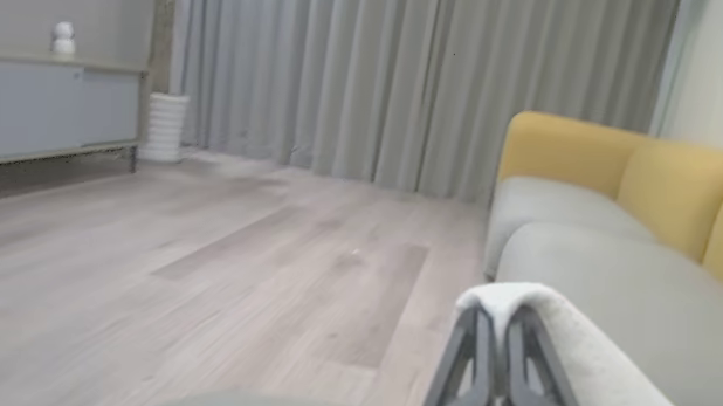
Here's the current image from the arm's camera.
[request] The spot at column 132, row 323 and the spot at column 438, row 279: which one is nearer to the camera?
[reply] That's the spot at column 132, row 323.
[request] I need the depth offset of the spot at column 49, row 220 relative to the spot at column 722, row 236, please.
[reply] Around 0.70 m deeper.
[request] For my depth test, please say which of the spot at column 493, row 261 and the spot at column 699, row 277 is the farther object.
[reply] The spot at column 493, row 261, it's more distant.
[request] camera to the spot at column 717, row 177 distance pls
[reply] Roughly 1.61 m from the viewpoint.
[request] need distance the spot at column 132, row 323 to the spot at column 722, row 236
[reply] 1.58 m
